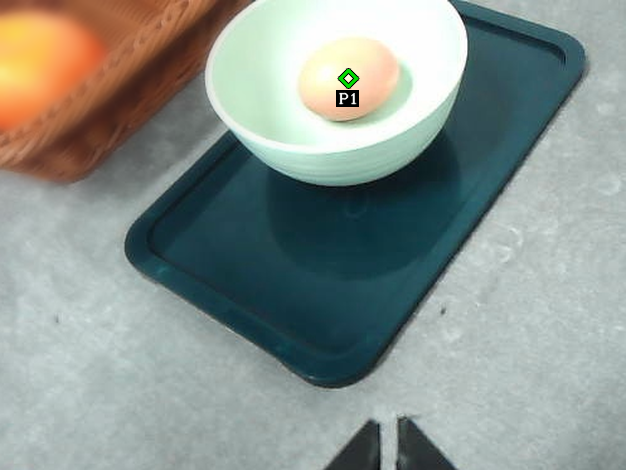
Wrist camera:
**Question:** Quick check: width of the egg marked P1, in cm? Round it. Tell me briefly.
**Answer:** Close to 6 centimeters.

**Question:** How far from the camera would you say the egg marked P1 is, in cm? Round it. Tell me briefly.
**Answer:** The egg marked P1 sits about 30 centimeters away.

